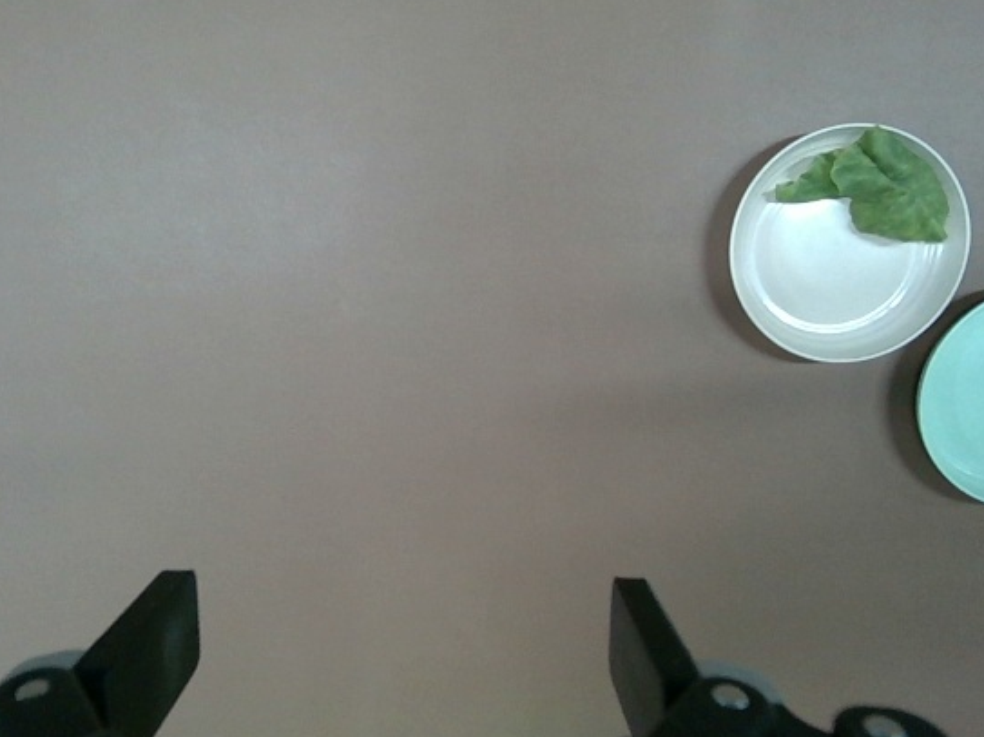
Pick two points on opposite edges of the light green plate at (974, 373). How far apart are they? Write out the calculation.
True span ≈ 16.3 cm
Edges: (970, 312), (970, 495)
Span in pixels = 495 - 312 = 183 px
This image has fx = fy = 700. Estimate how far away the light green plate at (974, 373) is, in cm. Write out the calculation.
Depth = focal length × true span / span in pixels = 700 × 16.3 / 183 = 62.3 cm
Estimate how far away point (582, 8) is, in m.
0.58
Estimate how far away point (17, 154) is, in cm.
60.9
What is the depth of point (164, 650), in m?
0.14
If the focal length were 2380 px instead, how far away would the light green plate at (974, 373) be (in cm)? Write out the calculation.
Depth = focal length × true span / span in pixels = 2380 × 16.3 / 183 = 212.0 cm
